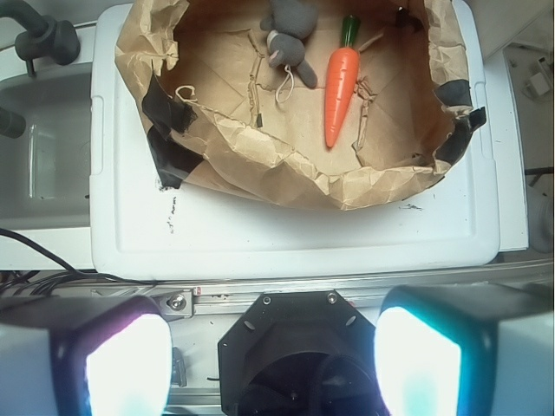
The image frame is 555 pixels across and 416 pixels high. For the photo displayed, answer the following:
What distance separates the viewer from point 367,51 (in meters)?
0.27

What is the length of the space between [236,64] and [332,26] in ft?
0.34

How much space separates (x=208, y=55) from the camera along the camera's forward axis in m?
0.28

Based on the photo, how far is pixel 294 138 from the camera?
27.3 cm

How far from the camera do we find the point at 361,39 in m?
0.27

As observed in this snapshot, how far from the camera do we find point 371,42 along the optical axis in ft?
0.89

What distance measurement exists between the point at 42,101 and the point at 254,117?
0.25m

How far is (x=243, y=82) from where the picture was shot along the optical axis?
0.909ft

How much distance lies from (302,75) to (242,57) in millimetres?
63

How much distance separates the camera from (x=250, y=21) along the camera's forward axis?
0.28m

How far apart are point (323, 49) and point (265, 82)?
0.07 m

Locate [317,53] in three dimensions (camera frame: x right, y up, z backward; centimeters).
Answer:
(5.3, 15.7, -27.6)

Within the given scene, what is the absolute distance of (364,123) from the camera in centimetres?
27.2

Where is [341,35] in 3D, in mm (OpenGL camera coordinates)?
(77, 176, -275)
